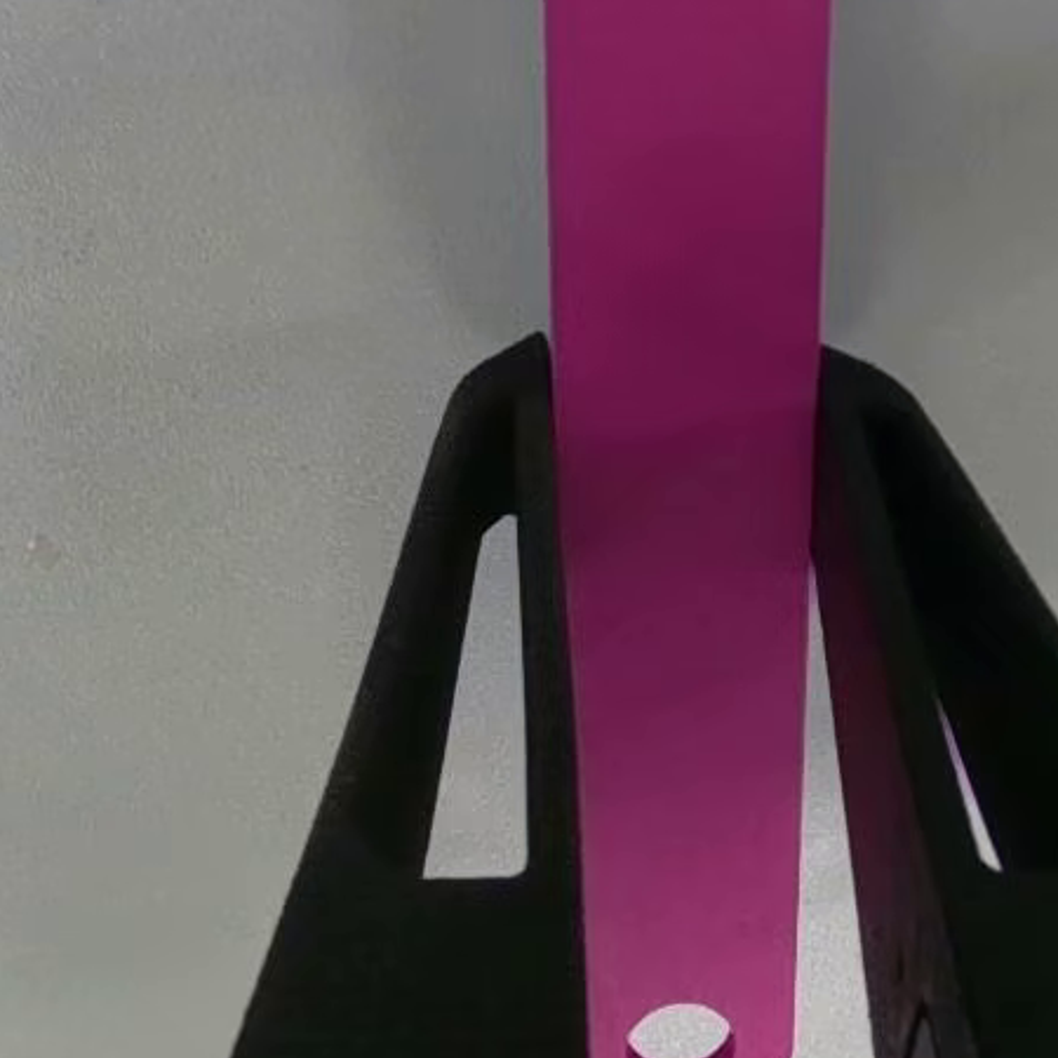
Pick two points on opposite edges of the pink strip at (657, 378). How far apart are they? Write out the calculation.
Actual span ≈ 1.9 cm
Opposite edges: (553, 378), (814, 378)
Span in pixels = 814 - 553 = 261 px
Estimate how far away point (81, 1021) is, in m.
0.158
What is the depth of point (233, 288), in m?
0.127
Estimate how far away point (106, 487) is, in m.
0.134
